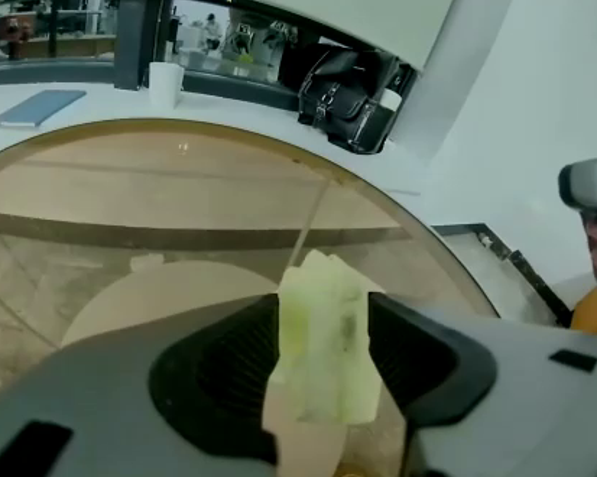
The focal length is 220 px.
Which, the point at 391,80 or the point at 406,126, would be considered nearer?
the point at 391,80

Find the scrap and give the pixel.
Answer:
[325, 349]

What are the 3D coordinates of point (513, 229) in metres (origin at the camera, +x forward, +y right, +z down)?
(1.028, 1.368, 0.013)

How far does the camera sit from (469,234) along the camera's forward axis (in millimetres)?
1198

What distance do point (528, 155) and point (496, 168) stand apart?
0.351m

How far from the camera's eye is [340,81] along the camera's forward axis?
1.597ft

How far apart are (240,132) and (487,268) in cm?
145.5

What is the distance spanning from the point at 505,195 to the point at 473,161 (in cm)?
67.1

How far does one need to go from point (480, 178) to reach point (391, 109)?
68.5 cm

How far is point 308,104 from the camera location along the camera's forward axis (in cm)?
55.1

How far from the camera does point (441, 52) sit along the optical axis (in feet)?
1.533

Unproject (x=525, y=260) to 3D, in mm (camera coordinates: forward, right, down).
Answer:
(996, 1427, 229)

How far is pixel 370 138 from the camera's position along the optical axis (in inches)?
20.55

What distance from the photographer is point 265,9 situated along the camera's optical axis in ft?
1.245

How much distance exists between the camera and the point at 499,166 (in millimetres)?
767

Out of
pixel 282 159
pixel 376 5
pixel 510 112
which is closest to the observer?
pixel 282 159

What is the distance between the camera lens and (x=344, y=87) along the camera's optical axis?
0.477 meters

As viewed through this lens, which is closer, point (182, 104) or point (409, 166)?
point (182, 104)
